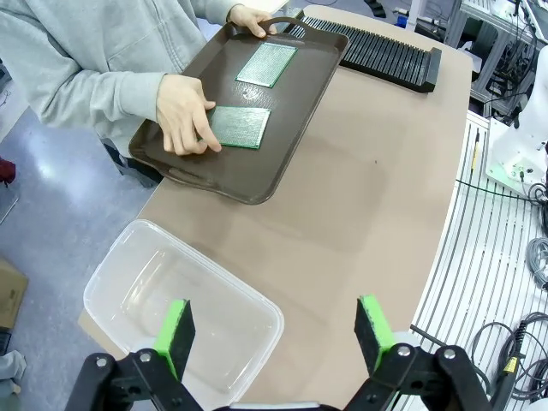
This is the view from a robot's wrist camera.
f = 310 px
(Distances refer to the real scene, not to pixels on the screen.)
[request] distance from point 66,157 to point 300,91? A rough figure will do. Reply in plain English.
[reply] It comes to 79 inches.
[request] Distance of point 247,306 from the lens? A rough figure will do. Reply in plain English.
[reply] It's roughly 21 inches from the lens.
[request] Give the 3D distance separating point 354,181 and point 40,330. A rough figure will do. Reply in plain English.
[reply] That's roughly 73 inches.
[request] What's the camera's distance to point 40,330? A rough figure will do. Reply in plain English.
[reply] Maybe 52 inches.
[request] Point 66,157 and point 354,181: which one is nearer to the camera? Reply in plain English.
[reply] Point 354,181 is nearer.
